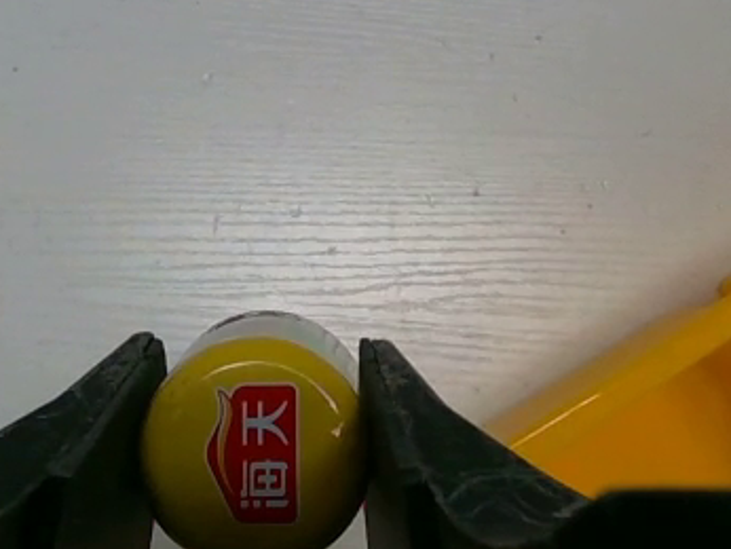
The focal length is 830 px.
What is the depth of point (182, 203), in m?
0.309
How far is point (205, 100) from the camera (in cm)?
31.4
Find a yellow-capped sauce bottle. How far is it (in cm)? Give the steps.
Position in the image: (254, 450)
Edge pixels: (142, 457), (361, 427)
Size in the image = √((361 - 142)² + (457 - 427)²) = 221 px
Real size ≈ 3.1 cm
Depth = focal length · real size / size in the image = 830 · 3.1 / 221 = 11.6 cm
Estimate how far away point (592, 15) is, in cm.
32.0
